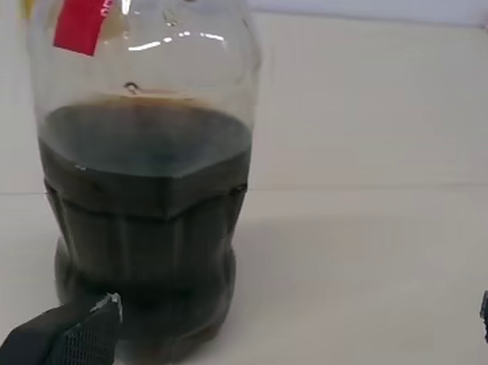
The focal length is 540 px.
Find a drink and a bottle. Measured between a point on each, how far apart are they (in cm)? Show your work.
Drink: pixel (146, 175), depth: about 14.0 cm
Bottle: pixel (146, 60), depth: about 13.1 cm
Offset in the image plane: about 2.7 cm
Depth offset = 14.0 - 13.1 = 0.9 cm
Distance = sqrt(offset in the image plane^2 + depth offset^2) = sqrt(2.7^2 + 0.9^2) = 2.8 cm
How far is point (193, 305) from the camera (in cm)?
17.3
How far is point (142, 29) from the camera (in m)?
0.127
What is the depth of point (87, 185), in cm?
14.1
